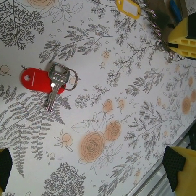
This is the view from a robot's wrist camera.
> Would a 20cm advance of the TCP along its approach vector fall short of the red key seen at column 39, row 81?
nope
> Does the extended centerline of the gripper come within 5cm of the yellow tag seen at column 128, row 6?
nope
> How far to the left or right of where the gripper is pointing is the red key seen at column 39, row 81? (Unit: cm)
left 4.9cm
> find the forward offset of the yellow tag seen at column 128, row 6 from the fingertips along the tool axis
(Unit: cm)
20.1cm
